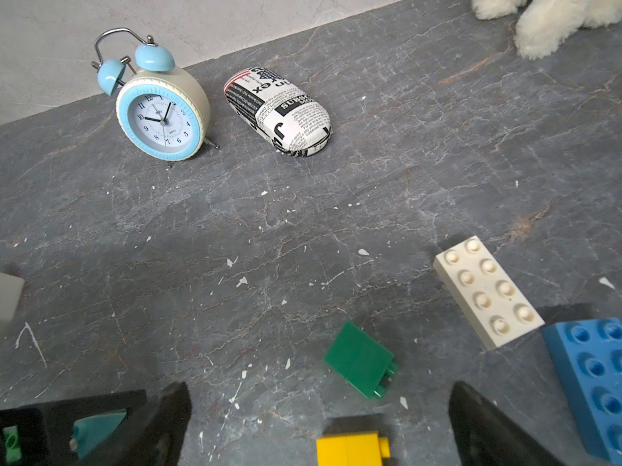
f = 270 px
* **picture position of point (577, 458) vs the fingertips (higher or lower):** lower
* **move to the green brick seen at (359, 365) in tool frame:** 0.023 metres to the right; 0.062 metres down; 0.064 metres forward
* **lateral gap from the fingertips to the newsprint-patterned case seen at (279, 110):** 0.046 metres to the left
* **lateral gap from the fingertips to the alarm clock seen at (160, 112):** 0.172 metres to the left
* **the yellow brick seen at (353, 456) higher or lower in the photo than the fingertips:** lower
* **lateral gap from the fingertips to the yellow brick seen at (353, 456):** 0.017 metres to the right
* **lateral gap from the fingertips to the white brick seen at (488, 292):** 0.106 metres to the right
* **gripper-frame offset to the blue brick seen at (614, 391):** 0.151 metres to the right; 0.040 metres down; 0.032 metres forward
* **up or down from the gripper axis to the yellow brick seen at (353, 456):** down
